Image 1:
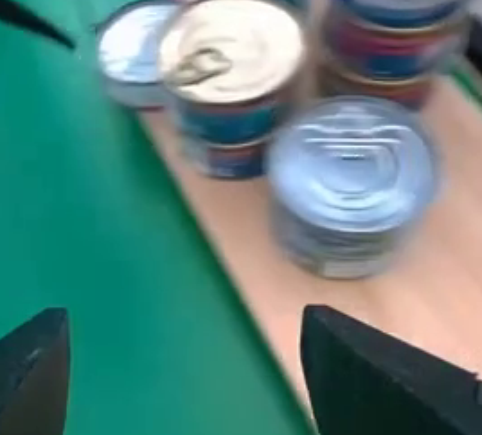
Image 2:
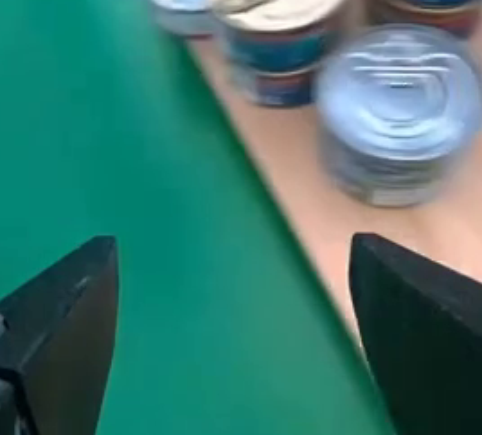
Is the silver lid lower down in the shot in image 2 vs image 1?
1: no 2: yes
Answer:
1
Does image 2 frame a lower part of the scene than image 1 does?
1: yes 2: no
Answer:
1
